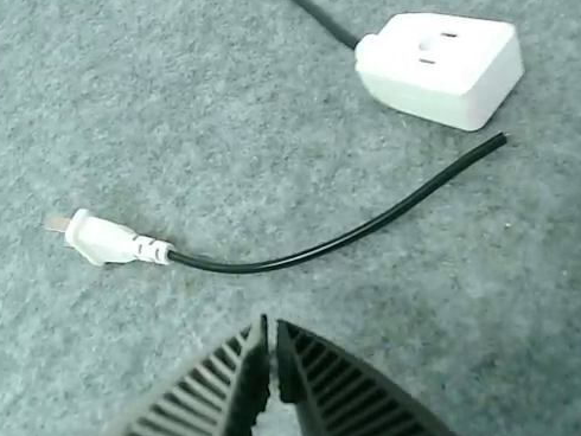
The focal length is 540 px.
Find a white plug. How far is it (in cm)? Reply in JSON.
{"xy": [442, 69], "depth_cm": 16.8}
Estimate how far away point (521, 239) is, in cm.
16.0
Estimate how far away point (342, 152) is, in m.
0.195
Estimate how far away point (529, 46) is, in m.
0.181
